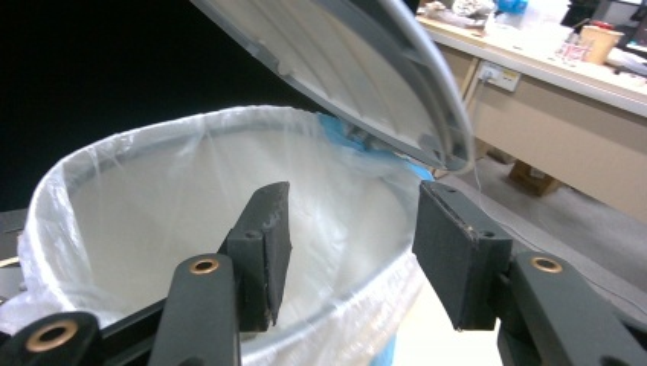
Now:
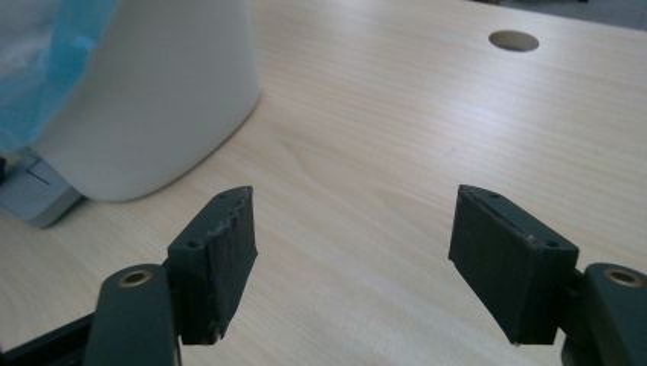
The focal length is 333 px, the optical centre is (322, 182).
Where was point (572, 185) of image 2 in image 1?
out of view
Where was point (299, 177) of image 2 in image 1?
out of view
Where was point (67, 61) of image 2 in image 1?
out of view
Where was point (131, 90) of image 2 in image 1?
out of view
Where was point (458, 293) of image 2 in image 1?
out of view
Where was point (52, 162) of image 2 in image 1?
out of view
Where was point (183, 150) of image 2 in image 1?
out of view
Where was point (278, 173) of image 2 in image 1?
out of view
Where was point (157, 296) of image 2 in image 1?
on the gripper
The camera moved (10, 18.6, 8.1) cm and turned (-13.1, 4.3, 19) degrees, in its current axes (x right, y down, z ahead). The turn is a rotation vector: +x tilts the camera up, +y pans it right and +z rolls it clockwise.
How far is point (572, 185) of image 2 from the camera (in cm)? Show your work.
In image 1: out of view, so can't triangulate
Estimated depth: about 22.2 cm
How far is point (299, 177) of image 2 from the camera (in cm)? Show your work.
In image 1: out of view, so can't triangulate
Estimated depth: about 23.8 cm
